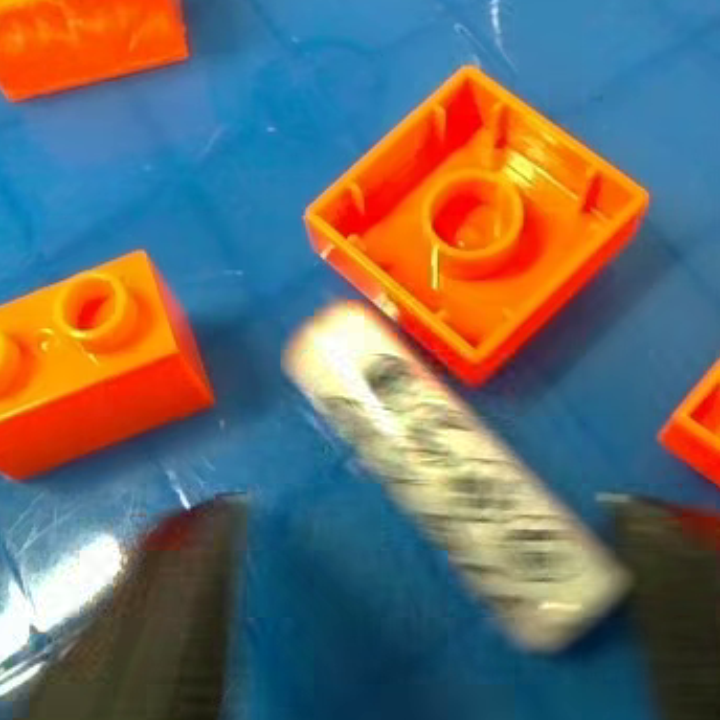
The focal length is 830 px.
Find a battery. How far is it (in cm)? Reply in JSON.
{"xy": [455, 471], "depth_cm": 10.1}
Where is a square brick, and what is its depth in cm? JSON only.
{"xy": [476, 214], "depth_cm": 11.9}
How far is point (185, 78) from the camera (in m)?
0.142
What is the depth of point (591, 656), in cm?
10.4
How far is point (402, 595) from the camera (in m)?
0.110
